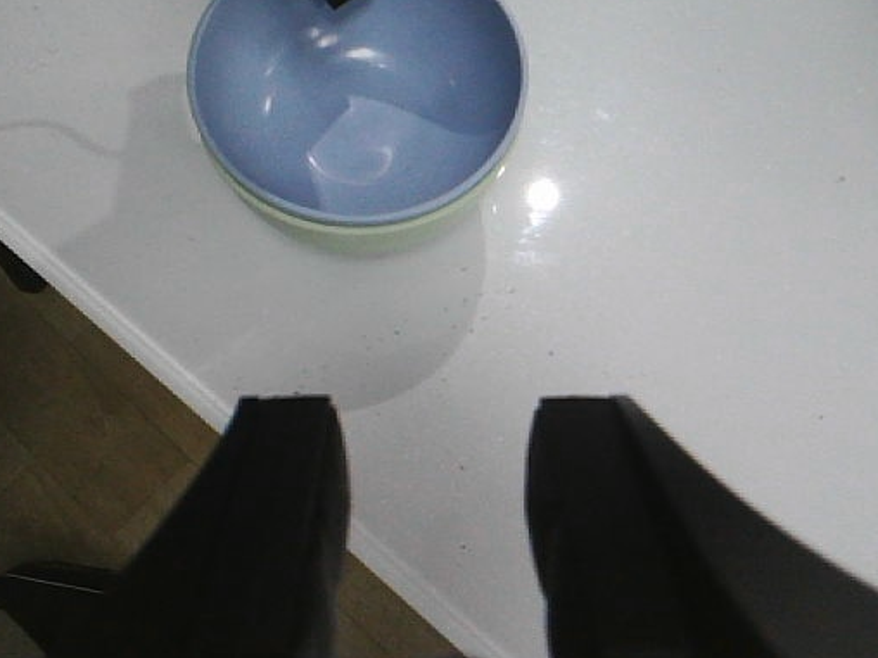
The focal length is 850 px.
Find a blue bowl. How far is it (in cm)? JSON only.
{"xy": [365, 113], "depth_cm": 39.8}
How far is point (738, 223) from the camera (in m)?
0.395
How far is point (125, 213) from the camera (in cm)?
39.1
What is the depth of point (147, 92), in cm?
42.6
